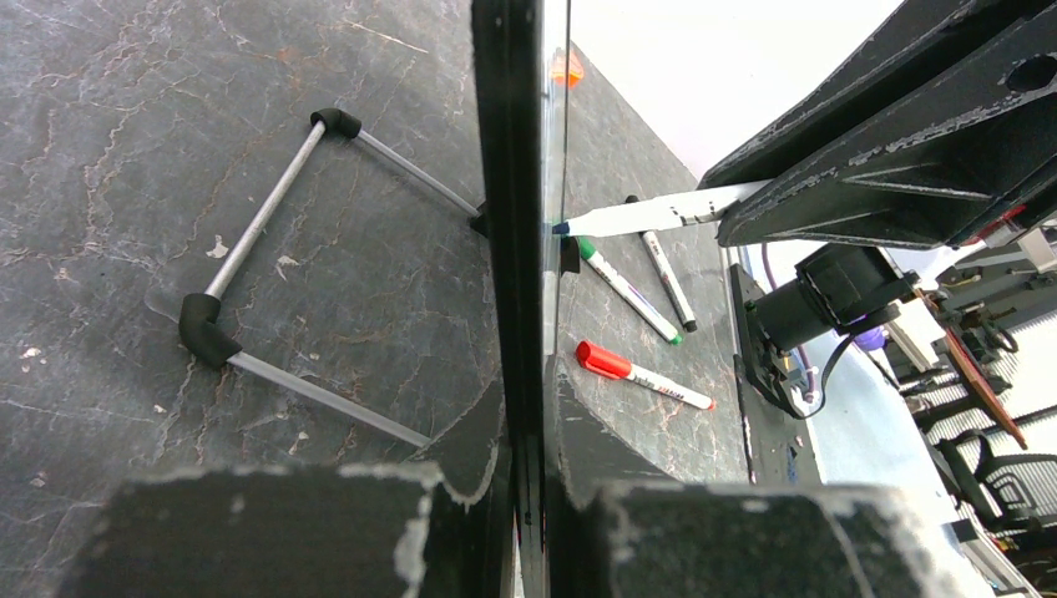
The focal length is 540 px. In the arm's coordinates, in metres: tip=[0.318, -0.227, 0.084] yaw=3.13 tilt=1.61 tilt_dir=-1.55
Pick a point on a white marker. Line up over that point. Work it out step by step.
White marker: pixel (692, 208)
Going straight down, the gripper lands at: (388, 470)
Offset right in the image: about 0.024 m
Offset up in the image: about 0.042 m
Image right, in the arm's axes = (cos(yaw), sin(yaw)) = (cos(3.13), sin(3.13)) = (-1.000, 0.012)
Image up, in the arm's axes = (-sin(yaw), cos(yaw)) = (-0.012, -1.000)
Move = offset right * image right + offset up * image up = 0.024 * (-1.000, 0.012) + 0.042 * (-0.012, -1.000) = (-0.025, -0.042) m
Target = tip + move = (0.318, -0.227) + (-0.025, -0.042) = (0.293, -0.269) m
Length of the move = sqrt((-0.025)^2 + (-0.042)^2) = 0.049 m
Lined up before moving (within 0.02 m)? 0.049 >= 0.02, so no
